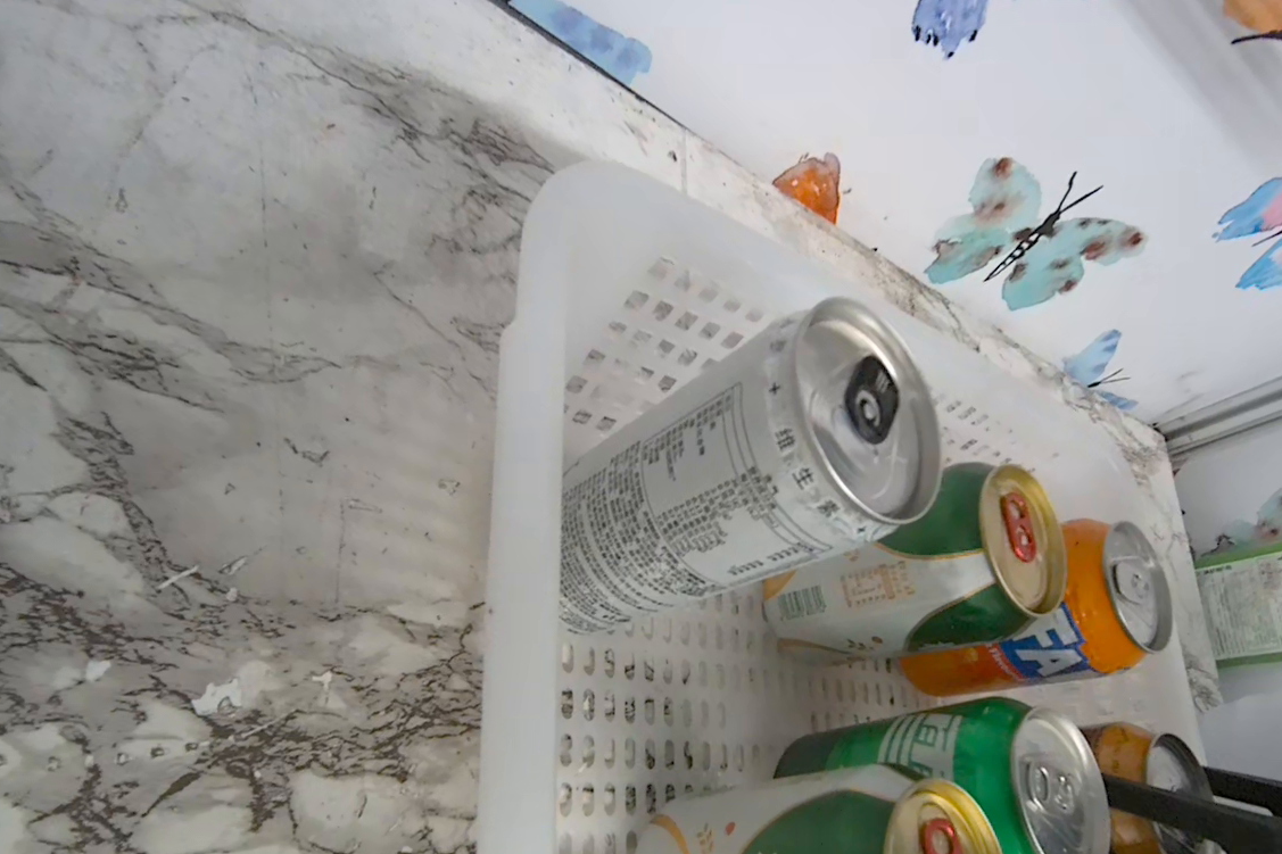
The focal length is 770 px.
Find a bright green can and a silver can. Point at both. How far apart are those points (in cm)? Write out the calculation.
Bright green can: at (1002, 747), depth ≈ 24.5 cm
Silver can: at (775, 467), depth ≈ 17.5 cm
Gap across the image ≈ 11.3 cm
Depth gap = 24.5 - 17.5 = 7.0 cm
Straight-line distance = √(gap across the image² + depth gap²) = √(11.3² + 7.0²) = 13.3 cm
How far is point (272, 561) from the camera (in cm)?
23.6
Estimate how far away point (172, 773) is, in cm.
20.8
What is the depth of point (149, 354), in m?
0.23
